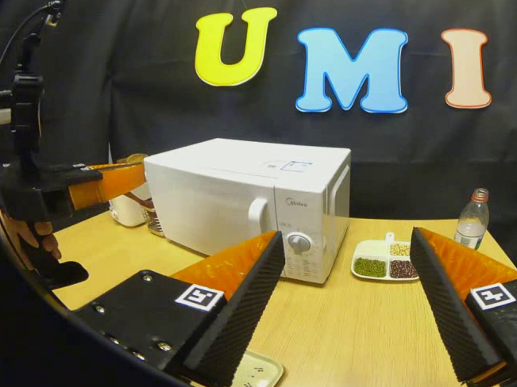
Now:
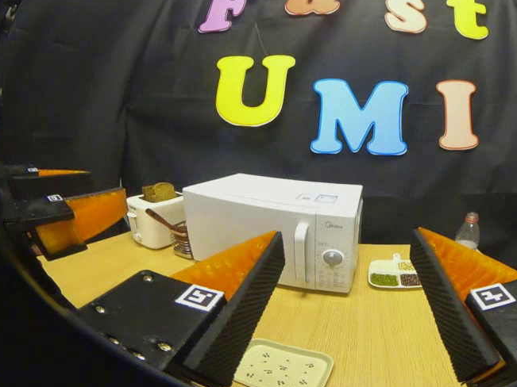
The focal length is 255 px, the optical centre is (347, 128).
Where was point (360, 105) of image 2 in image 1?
[352, 56]
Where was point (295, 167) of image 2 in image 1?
[278, 129]
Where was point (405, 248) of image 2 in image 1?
[403, 226]
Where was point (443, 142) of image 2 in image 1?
[450, 99]
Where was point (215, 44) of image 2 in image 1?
[196, 5]
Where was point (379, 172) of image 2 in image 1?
[374, 133]
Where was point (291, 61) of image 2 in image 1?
[272, 12]
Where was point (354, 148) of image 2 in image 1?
[346, 105]
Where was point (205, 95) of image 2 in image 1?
[185, 57]
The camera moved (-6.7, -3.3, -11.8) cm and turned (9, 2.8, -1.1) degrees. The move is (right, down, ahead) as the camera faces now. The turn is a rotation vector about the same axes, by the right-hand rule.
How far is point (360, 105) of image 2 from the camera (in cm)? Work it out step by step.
In image 1: (352, 56)
Lens distortion: too large to triangulate
Depth ≈ 89.3 cm
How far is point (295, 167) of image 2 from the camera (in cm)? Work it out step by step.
In image 1: (278, 129)
Lens distortion: too large to triangulate
Depth ≈ 87.8 cm
